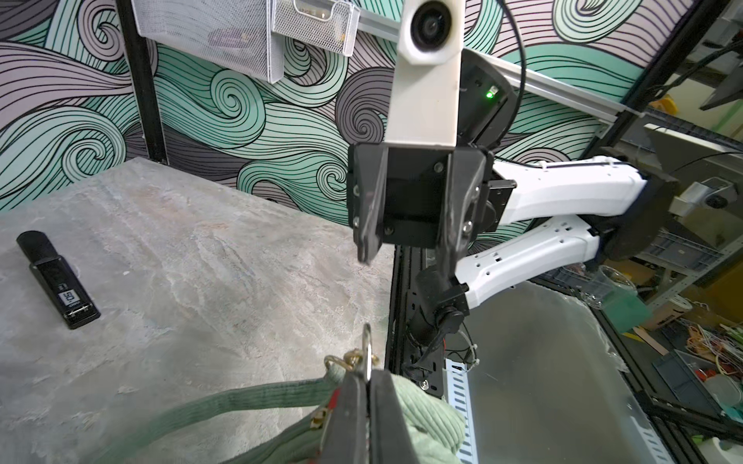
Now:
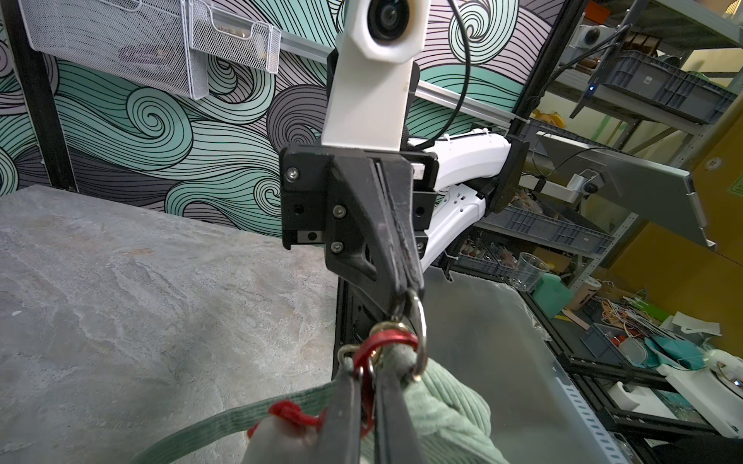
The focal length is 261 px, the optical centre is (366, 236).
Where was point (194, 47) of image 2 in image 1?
[275, 30]
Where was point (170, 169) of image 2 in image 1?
[244, 148]
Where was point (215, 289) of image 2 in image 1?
[279, 269]
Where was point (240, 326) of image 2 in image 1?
[300, 309]
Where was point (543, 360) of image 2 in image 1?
[616, 393]
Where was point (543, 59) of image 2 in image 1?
[679, 35]
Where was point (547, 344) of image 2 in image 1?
[622, 376]
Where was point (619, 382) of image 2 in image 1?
[715, 437]
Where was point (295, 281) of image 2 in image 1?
[351, 269]
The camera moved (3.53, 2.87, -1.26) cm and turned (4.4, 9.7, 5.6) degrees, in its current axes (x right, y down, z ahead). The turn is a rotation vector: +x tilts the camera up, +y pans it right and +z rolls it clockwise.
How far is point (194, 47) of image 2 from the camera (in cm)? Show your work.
In image 1: (275, 30)
Lens distortion: small, but non-square pixels can throw off triangulation
Depth ≈ 46.2 cm
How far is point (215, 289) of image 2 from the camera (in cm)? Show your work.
In image 1: (279, 269)
Lens distortion: small
Corrected for the turn = (279, 269) rotated by (-4.4, -9.7, -5.6) degrees = (230, 304)
Shift in x = 230 - 215 = 15 px
Pixels from centre = 230 - 366 = -136 px
Depth = (focal length · move right - pixels from centre · move ahead) / shift = (261 · 3.53 - (-136) · (-1.26)) / 15 = (921.33 - 171.36) / 15 = 749.97 / 15 = 50.0 cm
